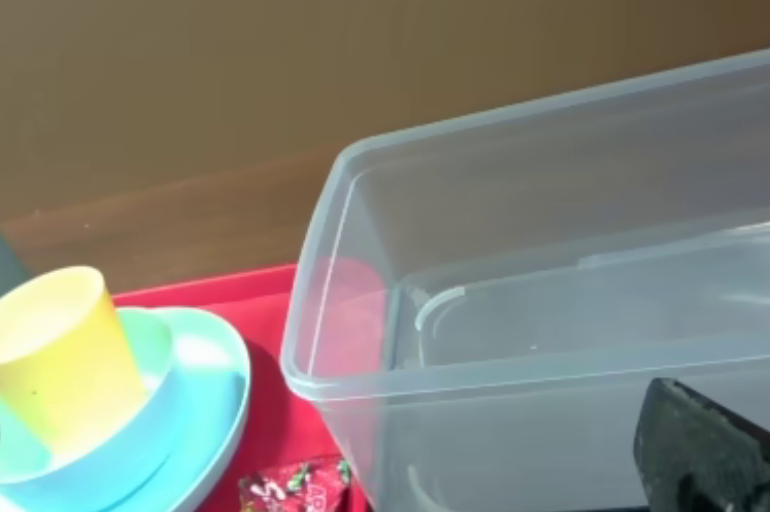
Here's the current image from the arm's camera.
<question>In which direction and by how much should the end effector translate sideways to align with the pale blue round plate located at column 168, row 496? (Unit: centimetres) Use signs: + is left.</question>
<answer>6.9</answer>
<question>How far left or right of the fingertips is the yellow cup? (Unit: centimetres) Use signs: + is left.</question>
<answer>12.9</answer>
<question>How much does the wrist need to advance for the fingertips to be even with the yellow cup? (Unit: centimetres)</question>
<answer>17.8</answer>
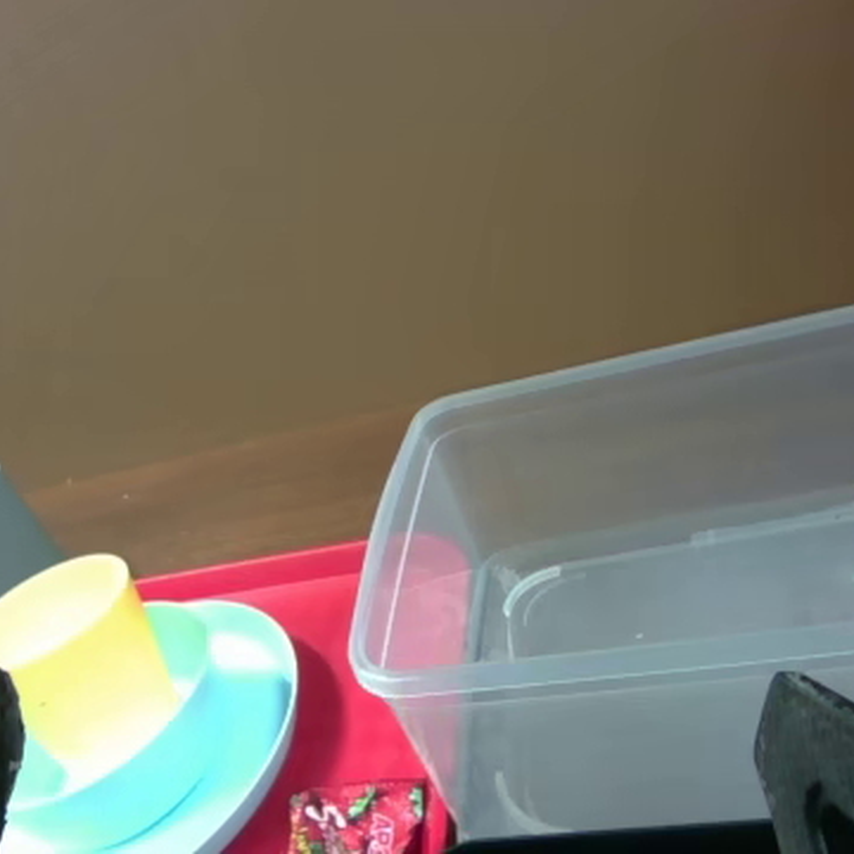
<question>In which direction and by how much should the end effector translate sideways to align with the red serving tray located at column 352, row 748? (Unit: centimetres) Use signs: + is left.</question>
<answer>1.7</answer>
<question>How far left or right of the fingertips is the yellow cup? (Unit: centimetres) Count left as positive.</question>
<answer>14.4</answer>
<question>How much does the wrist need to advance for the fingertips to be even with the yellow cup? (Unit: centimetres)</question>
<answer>19.3</answer>
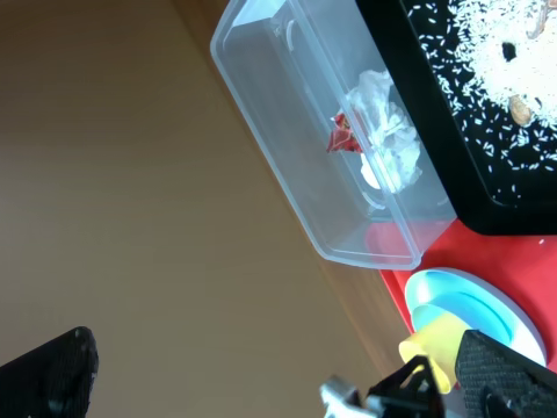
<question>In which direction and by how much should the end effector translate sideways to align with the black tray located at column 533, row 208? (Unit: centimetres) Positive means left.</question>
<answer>-23.3</answer>
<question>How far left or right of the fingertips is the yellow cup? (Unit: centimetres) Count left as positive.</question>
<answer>-18.4</answer>
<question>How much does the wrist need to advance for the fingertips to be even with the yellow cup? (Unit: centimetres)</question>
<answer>26.5</answer>
